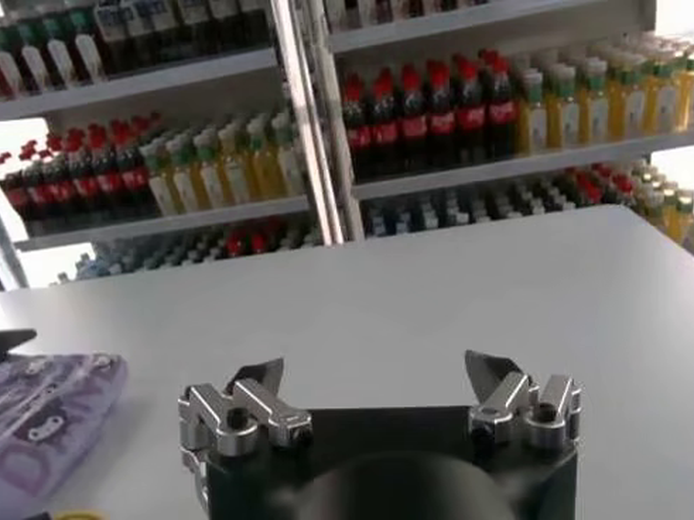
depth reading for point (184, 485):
35.0 cm.
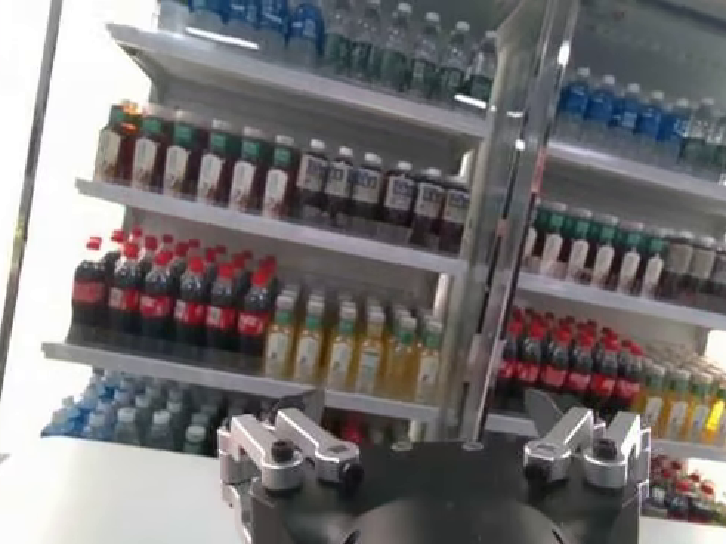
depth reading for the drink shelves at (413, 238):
118.5 cm.
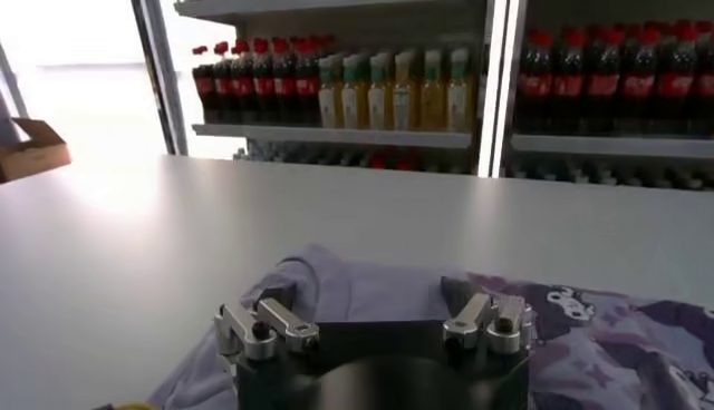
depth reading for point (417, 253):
31.0 cm.
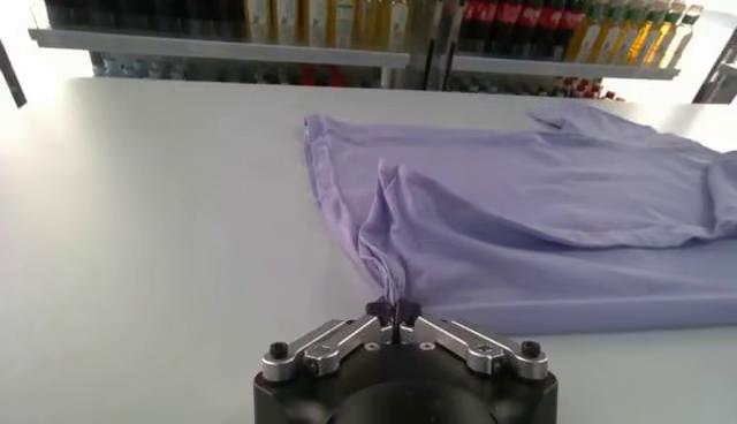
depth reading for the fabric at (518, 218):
30.7 cm.
